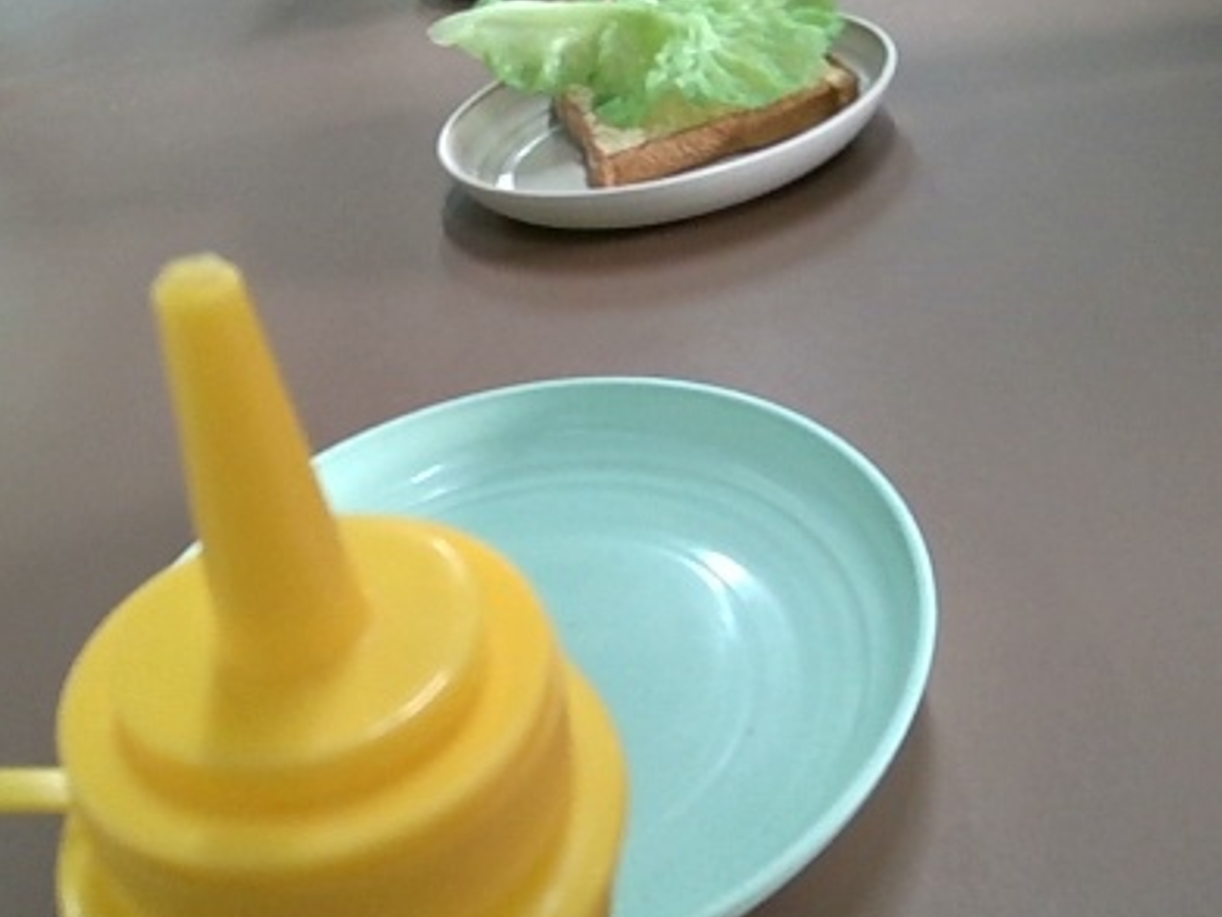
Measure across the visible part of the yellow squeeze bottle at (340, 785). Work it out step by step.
True size ~ 3.9 cm
Opposite edges: (70, 785), (621, 785)
Size in the image = 621 - 70 = 551 px
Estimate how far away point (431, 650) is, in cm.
7.8
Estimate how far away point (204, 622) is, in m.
0.08
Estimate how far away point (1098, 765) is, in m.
0.24
